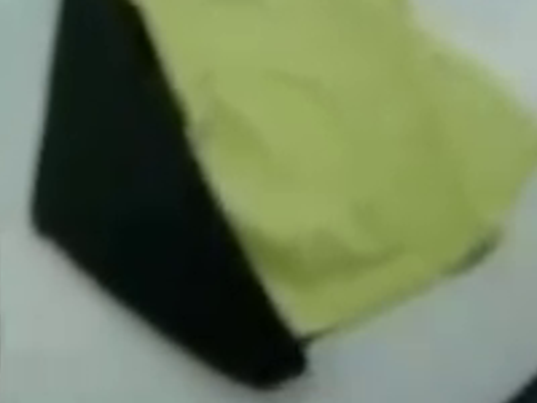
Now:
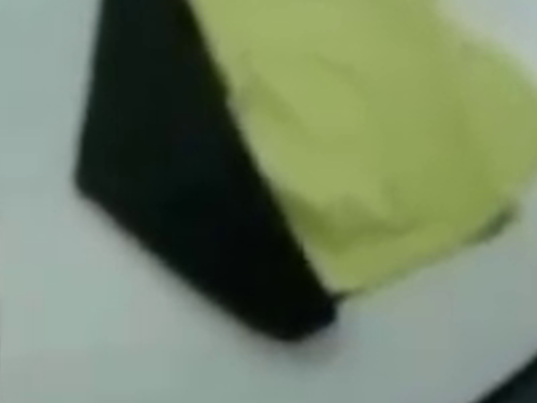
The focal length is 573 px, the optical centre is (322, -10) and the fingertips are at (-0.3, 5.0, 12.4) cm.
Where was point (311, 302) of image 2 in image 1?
[279, 346]
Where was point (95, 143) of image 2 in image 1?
[50, 174]
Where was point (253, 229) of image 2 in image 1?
[215, 270]
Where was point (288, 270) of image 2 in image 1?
[253, 313]
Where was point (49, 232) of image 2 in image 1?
[11, 263]
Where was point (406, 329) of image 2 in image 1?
[384, 368]
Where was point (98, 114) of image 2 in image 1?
[53, 142]
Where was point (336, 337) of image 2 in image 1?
[309, 381]
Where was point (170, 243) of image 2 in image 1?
[130, 287]
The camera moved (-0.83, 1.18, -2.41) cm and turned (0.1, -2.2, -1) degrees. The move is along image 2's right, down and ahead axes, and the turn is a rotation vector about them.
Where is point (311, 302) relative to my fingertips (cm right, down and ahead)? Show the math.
In image 1: (279, 346)
Lens distortion: too large to triangulate
Depth ≈ 25.1 cm
Right of the camera ≈ -0.6 cm
Down from the camera ≈ 15.3 cm
Offset = (right, down, depth) − fingertips = (-0.6, 15.3, 25.1) − (-0.3, 5.0, 12.4) = (-0.3, 10.3, 12.7) cm
If I closed now, would that point be between the fingertips? no
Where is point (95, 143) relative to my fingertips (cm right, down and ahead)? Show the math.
In image 1: (50, 174)
Lens distortion: too large to triangulate
Depth ≈ 31.3 cm
Right of the camera ≈ -13.5 cm
Down from the camera ≈ 9.1 cm
Offset = (right, down, depth) − fingertips = (-13.5, 9.1, 31.3) − (-0.3, 5.0, 12.4) = (-13.2, 4.1, 18.9) cm
If I closed now, would that point be between the fingertips? no
